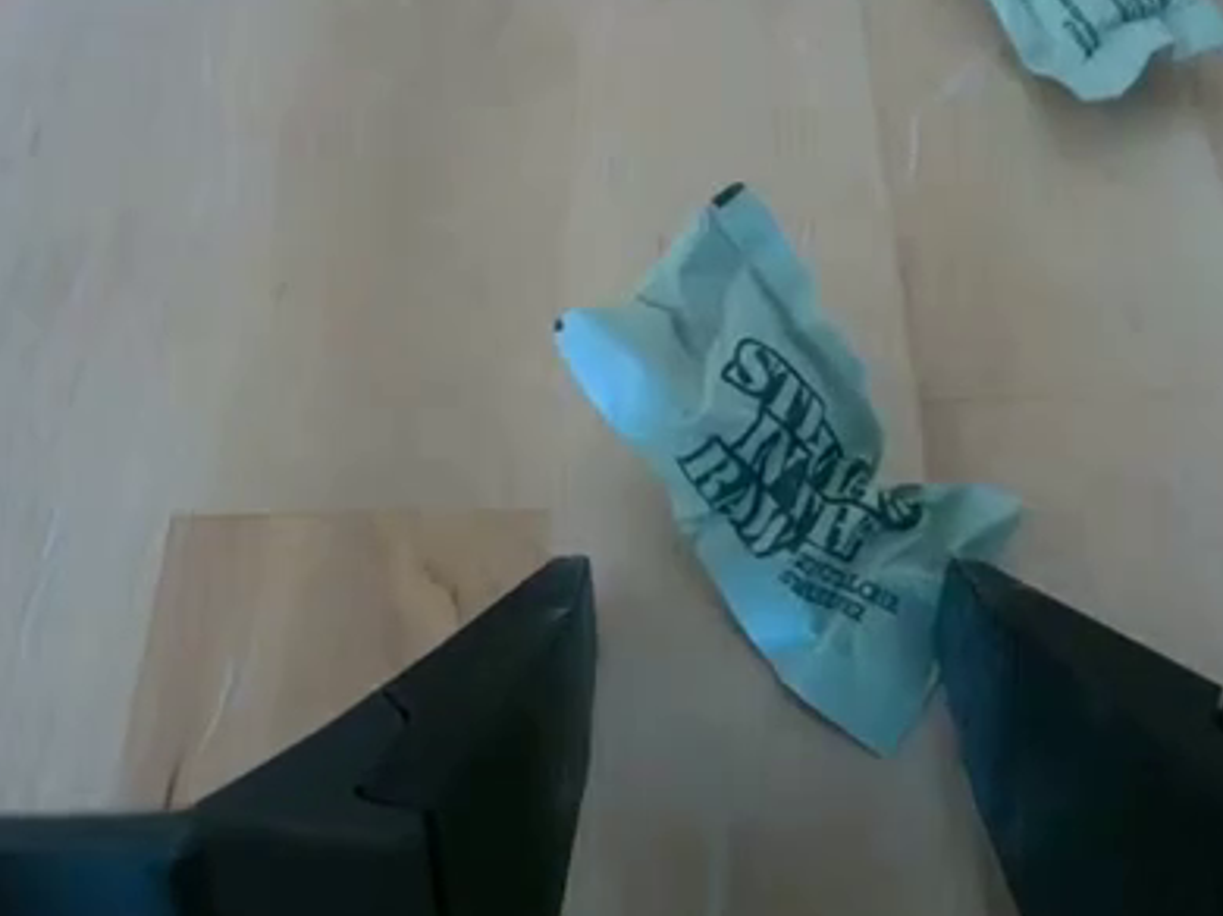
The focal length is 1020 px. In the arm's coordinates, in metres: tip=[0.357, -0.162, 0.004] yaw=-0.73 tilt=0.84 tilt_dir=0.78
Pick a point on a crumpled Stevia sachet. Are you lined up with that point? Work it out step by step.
Crumpled Stevia sachet: pixel (785, 475)
Where the gripper would land if lowered vertically: (774, 606)
Gap right in the picture ~ 0.000 m
Gap up in the picture ~ 0.011 m
Picture right, in the arm's axes = (cos(yaw), sin(yaw)) = (cos(-0.73), sin(-0.73)) = (0.745, -0.667)
Picture up, in the arm's axes = (-sin(yaw), cos(yaw)) = (0.667, 0.745)
Move = gap right * picture right + gap up * picture up = 0.000 * (0.745, -0.667) + 0.011 * (0.667, 0.745) = (0.007, 0.008) m
Goal = tip + move = (0.357, -0.162) + (0.007, 0.008) = (0.364, -0.154) m
Length of the move = sqrt(0.007**2 + 0.008**2) = 0.011 m
Lined up (within 0.02 m)? 0.011 < 0.02, so yes
